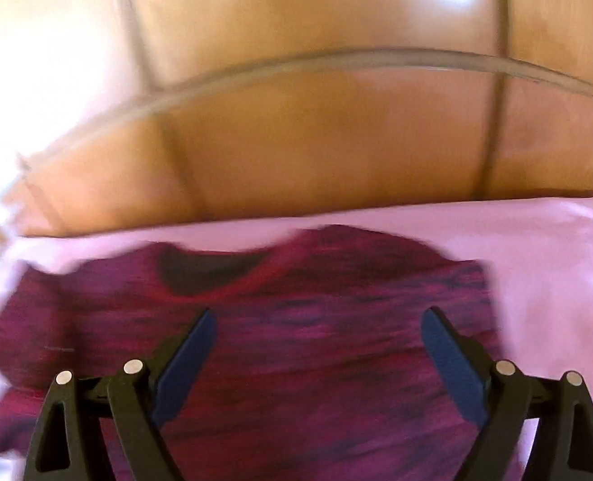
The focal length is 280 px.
(1) Which of the two, pixel x=139, y=373 or pixel x=96, y=282, is further from the camera? Answer in a sentence.
Solution: Depth comparison of pixel x=139, y=373 and pixel x=96, y=282: the farther is pixel x=96, y=282.
(2) Can you tell how far pixel x=261, y=173 is from the camera? No need to be exact. Answer in a sentence.
Solution: The z-distance from the camera to pixel x=261, y=173 is 14 inches.
(3) Determine whether pixel x=145, y=291 is positioned at a distance of less than 5.7 inches from the camera. (Y/N)
Solution: N
(4) Say the depth of pixel x=383, y=88. No need to be exact. Answer in a sentence.
Solution: Pixel x=383, y=88 sits 10 inches from the camera.
(5) How distant is pixel x=96, y=282 from pixel x=145, y=291? No need to be exact. Answer in a sentence.
Solution: The distance of pixel x=145, y=291 from pixel x=96, y=282 is about 4 inches.
(6) Give the depth of pixel x=313, y=283 relative to the camera. No need to be exact. Answer in a sentence.
Solution: Pixel x=313, y=283 is at a depth of 9 inches.
(7) What depth does the camera see pixel x=341, y=18 at? No need to be exact. Answer in a sentence.
Solution: From the viewpoint of this photo, pixel x=341, y=18 is 8 inches away.
